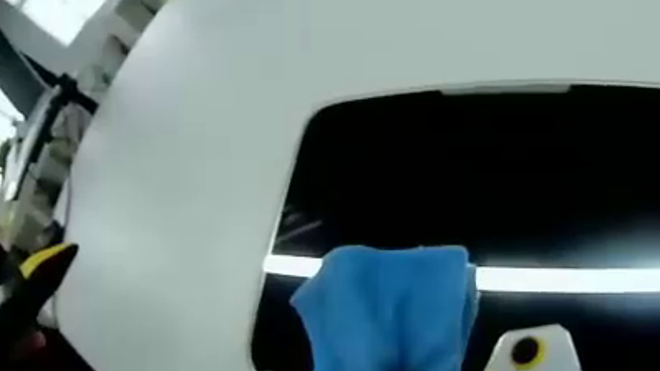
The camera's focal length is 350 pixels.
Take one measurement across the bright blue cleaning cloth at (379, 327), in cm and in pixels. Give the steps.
Real size ≈ 5.7 cm
Edges: (305, 327), (470, 327)
Size in the image = 470 − 305 = 165 px
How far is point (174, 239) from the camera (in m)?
0.236
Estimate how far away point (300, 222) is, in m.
0.179
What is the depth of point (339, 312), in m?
0.112
